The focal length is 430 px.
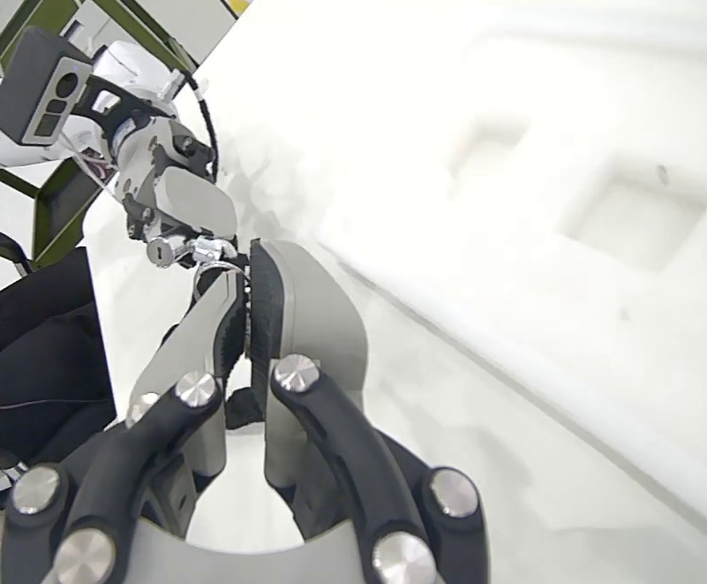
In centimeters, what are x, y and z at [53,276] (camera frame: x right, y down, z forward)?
(-56.2, -2.6, 68.6)

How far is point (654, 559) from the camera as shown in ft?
0.68

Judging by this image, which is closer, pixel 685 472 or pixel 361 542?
pixel 361 542

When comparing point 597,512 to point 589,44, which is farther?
point 589,44

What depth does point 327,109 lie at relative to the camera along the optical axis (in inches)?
16.14

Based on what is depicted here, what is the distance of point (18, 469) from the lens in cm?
58.4

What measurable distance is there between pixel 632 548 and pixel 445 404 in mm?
106

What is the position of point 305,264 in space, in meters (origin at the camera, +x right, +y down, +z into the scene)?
(-0.014, -0.007, 0.111)

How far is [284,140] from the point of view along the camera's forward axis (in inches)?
16.78

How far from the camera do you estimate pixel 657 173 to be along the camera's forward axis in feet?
0.75

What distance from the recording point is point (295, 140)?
0.42 m

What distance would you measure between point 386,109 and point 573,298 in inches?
9.10

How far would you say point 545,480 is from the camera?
238 mm

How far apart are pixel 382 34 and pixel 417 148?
182 mm

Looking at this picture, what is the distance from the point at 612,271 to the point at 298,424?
0.20 m

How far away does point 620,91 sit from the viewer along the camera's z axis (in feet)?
0.83

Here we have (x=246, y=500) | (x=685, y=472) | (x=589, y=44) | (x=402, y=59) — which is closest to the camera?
(x=685, y=472)

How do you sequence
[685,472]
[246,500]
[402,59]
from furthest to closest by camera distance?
[402,59] → [246,500] → [685,472]

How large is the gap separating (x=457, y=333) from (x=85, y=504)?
20.7 centimetres

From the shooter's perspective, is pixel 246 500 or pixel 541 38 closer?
pixel 541 38

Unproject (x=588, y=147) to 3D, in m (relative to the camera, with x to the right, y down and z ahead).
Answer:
(0.125, -0.078, 0.250)

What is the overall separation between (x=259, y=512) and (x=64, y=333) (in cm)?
49.7

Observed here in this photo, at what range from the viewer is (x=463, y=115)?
0.29m
